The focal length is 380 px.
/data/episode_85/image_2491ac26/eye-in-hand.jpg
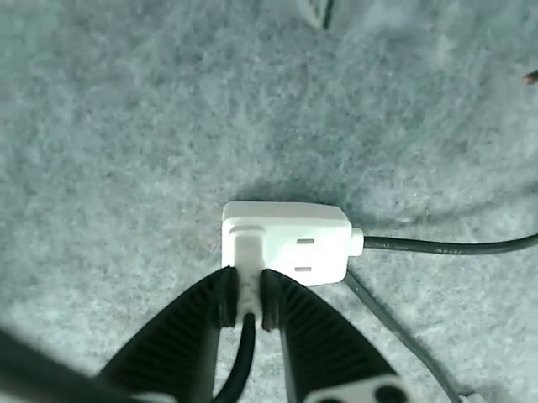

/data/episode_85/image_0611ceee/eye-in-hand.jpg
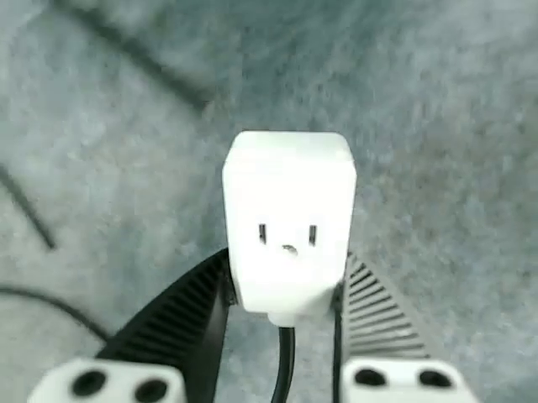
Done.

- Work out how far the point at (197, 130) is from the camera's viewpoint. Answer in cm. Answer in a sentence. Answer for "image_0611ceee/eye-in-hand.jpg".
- The point at (197, 130) sits about 15.1 cm away.
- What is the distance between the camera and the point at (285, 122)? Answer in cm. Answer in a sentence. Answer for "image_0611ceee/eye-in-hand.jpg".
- It's 14.7 cm away.
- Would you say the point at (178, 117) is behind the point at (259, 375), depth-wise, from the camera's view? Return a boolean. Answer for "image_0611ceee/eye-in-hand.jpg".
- False
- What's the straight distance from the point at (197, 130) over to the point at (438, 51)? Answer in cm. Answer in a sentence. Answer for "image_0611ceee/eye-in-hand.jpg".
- It comes to 9.2 cm.
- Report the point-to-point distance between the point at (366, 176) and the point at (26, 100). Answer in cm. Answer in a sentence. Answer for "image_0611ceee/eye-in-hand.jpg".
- That's roughly 14.3 cm.
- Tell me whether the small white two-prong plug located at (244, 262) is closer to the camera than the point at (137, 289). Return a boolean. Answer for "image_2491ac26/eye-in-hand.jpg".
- True
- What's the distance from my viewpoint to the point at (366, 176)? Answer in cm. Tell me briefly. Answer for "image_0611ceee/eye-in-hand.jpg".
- Maybe 15.2 cm.
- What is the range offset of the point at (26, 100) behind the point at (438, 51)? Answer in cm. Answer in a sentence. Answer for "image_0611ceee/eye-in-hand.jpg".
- I'd say 2.5 cm.
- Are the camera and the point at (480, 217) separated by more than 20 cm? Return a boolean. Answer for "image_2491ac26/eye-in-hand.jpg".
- False
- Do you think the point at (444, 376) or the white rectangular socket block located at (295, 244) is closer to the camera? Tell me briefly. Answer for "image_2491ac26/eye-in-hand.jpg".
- The white rectangular socket block located at (295, 244), I think.
